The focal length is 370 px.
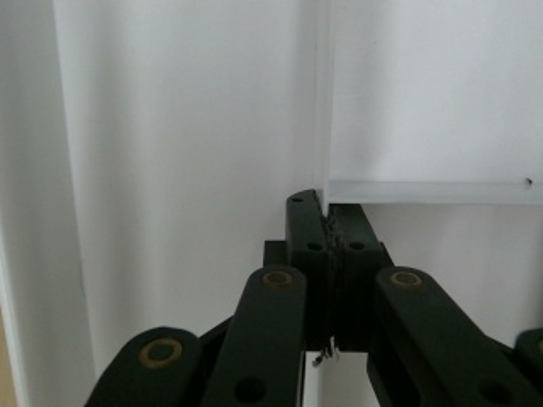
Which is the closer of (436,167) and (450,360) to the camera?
(450,360)

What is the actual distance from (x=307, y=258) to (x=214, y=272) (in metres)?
0.113

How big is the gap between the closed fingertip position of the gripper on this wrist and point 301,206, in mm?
12

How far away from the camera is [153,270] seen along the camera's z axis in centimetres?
18.8

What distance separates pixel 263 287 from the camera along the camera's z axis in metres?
0.072

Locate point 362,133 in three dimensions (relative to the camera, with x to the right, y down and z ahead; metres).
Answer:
(0.042, -0.032, 0.167)

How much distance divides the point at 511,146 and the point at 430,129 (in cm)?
4.0

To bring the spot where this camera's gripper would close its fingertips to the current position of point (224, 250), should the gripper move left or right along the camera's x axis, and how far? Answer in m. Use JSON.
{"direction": "left", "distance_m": 0.038}

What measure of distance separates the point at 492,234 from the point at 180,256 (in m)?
0.151

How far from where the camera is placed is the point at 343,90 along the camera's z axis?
0.164 m

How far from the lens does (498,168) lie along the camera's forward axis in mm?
167

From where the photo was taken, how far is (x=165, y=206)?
0.182 metres

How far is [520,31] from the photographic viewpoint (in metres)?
0.160

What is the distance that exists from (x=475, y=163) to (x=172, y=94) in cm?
14.6

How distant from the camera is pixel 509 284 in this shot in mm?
172

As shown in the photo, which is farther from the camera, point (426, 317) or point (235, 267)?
point (235, 267)

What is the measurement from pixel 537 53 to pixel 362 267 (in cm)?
15.1

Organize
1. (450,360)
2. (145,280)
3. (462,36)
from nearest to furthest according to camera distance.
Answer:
1. (450,360)
2. (462,36)
3. (145,280)

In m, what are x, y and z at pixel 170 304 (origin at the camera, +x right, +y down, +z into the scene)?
(-0.051, 0.052, 0.190)

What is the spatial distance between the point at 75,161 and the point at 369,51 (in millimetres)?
148

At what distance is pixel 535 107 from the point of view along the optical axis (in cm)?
16.3

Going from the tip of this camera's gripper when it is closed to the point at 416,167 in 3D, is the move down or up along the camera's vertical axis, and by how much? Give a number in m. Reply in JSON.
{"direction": "up", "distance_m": 0.024}

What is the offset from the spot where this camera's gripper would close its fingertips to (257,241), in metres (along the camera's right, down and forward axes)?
(-0.022, 0.011, 0.070)

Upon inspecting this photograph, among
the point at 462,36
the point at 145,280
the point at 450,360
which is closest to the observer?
the point at 450,360

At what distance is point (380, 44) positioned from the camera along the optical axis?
0.161 m

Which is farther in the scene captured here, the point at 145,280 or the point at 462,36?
the point at 145,280

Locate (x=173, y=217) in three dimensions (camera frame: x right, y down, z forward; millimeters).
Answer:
(-48, 7, 183)
